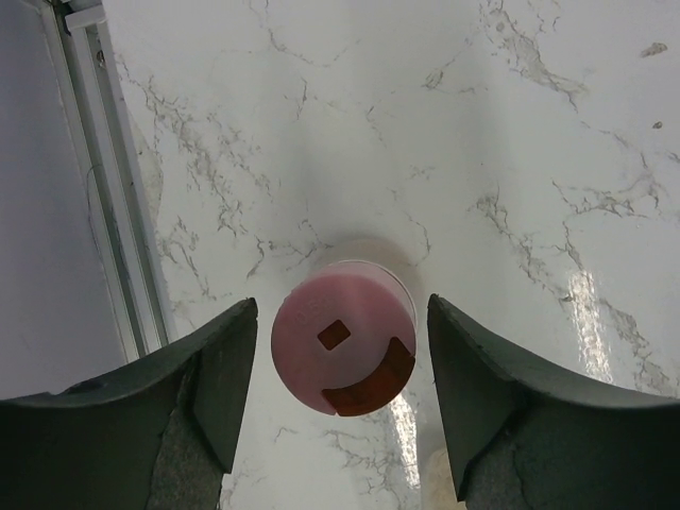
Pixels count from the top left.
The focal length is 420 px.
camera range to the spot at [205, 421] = 98mm
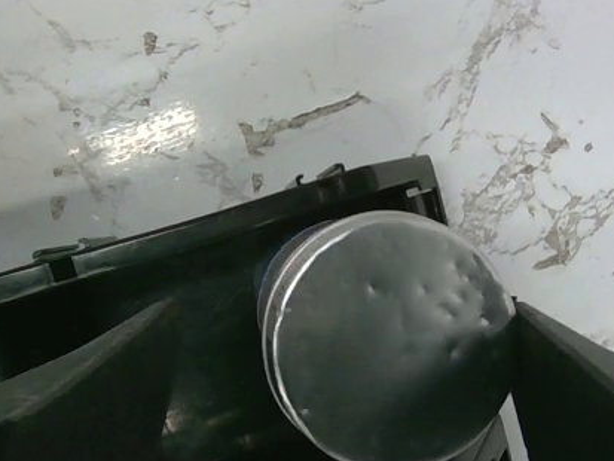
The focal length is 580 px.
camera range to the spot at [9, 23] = 267mm
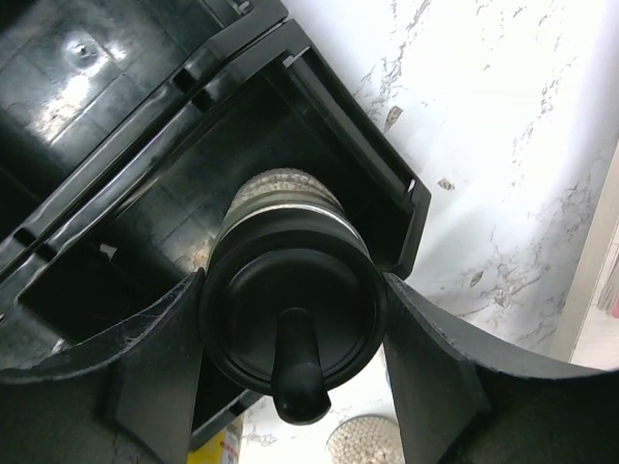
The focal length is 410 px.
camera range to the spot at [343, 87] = 203mm
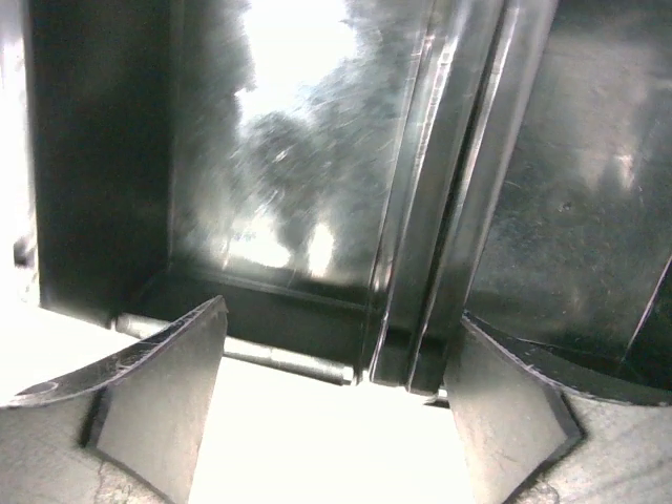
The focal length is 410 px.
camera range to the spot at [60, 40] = 119mm
